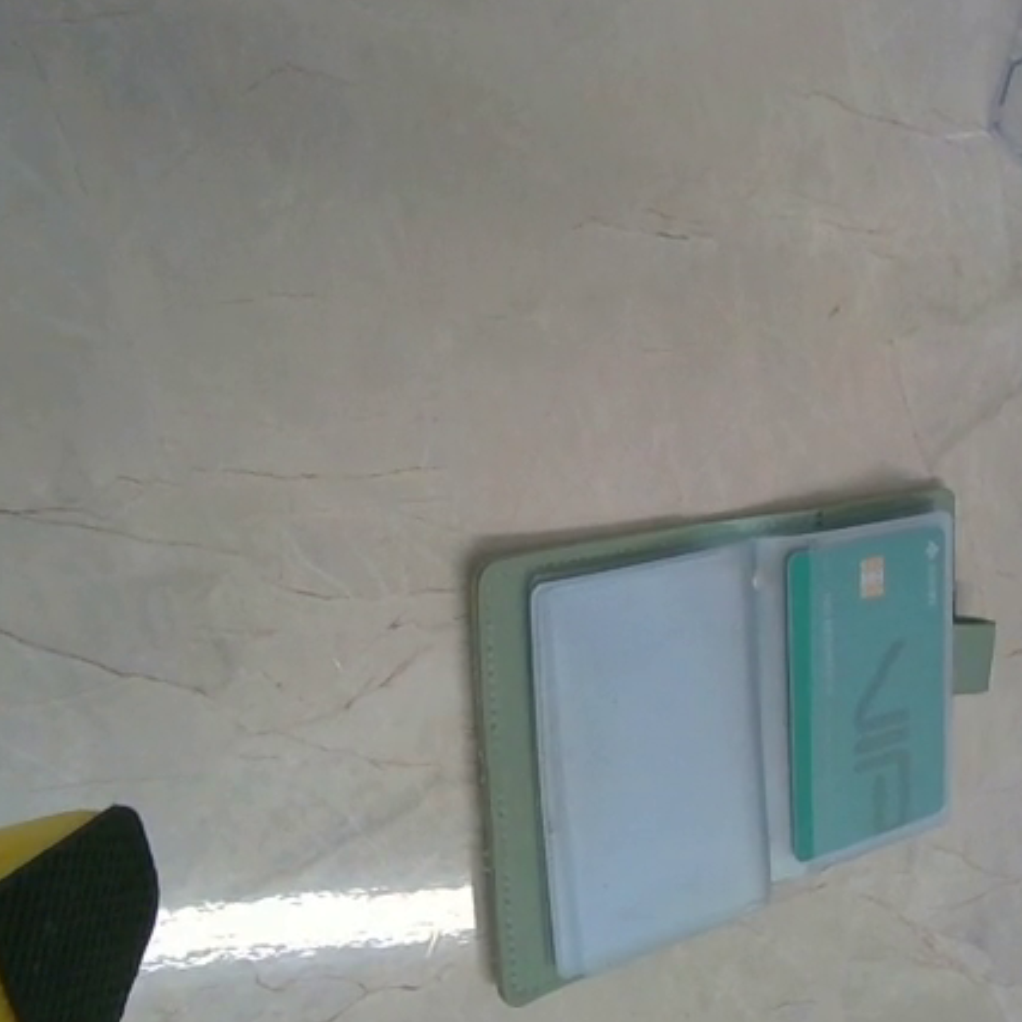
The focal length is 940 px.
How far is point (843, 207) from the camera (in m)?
0.252
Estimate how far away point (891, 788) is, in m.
0.264
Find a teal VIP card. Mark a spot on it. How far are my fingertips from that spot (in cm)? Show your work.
Where the fingertips would meet: pixel (612, 863), depth ≈ 9.3 cm
Teal VIP card: pixel (870, 599), depth ≈ 25.1 cm
Forward = object depth - fingertip depth = 25.1 - 9.3 = 15.8 cm
Right of the fingertips ≈ 7.0 cm
Down from the fingertips ≈ -1.1 cm
Distance = √(forward² + right² + down²) = √(15.8² + 7.0² + (-1.1)²) = 17.3 cm
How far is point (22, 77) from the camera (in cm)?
15.1
